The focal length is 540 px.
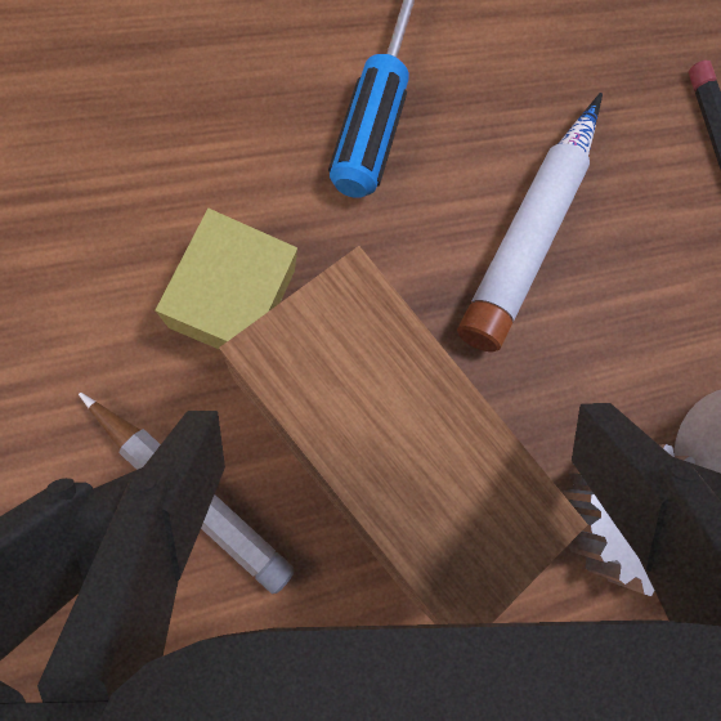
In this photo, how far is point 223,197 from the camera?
0.20 m

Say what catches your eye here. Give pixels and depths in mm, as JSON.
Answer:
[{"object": "block", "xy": [403, 443], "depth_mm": 138}, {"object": "screwdriver", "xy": [372, 119], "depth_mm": 197}, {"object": "pencil", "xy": [219, 513], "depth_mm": 172}, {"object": "marker", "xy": [529, 237], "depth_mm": 201}]

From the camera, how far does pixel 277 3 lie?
22.0cm

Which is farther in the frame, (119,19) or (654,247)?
(654,247)

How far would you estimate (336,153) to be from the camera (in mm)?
199

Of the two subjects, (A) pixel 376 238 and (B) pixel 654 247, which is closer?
(A) pixel 376 238

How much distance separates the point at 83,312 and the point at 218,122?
8.8 cm

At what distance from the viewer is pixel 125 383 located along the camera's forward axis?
184 millimetres

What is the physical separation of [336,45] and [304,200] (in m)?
0.07

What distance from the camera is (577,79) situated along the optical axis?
0.24 m

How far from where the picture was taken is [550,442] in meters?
0.21

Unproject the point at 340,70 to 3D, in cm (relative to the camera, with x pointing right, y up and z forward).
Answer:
(-0.8, 11.9, 22.0)

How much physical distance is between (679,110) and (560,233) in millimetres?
90

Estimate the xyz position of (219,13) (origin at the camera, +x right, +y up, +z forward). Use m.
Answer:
(-0.056, 0.139, 0.215)

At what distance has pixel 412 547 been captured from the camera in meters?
0.13

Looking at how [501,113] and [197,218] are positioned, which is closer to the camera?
[197,218]

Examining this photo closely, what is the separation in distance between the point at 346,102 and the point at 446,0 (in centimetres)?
7.0

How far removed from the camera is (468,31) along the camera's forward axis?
0.23 m
